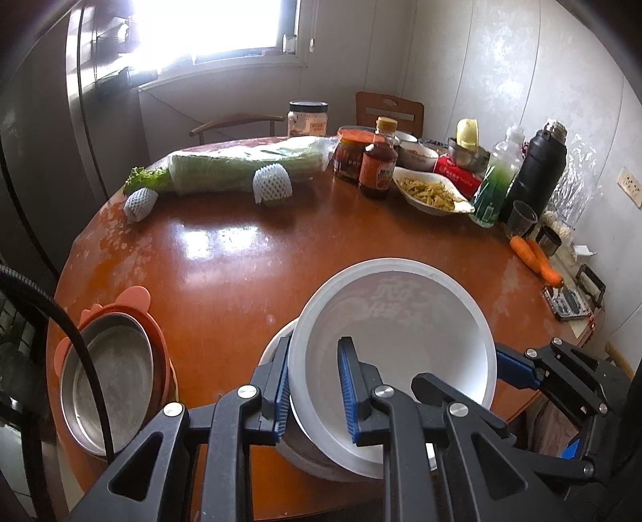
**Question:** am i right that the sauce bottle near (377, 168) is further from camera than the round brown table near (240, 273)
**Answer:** Yep

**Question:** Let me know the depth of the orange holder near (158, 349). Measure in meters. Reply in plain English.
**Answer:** The distance from the camera to the orange holder near (158, 349) is 0.167 m.

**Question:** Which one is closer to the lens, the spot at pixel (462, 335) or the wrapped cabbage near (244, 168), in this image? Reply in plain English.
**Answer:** In this photo, of the spot at pixel (462, 335) and the wrapped cabbage near (244, 168), the one closer to the camera is the spot at pixel (462, 335).

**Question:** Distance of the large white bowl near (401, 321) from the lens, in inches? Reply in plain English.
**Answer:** The large white bowl near (401, 321) is at a depth of 5.8 in.

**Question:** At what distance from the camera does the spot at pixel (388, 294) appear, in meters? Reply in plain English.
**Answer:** From the lens, the spot at pixel (388, 294) is about 0.136 m away.

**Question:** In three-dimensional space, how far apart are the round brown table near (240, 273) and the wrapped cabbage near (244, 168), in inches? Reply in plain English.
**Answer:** The estimated distance from the wrapped cabbage near (244, 168) to the round brown table near (240, 273) is 7.5 in.

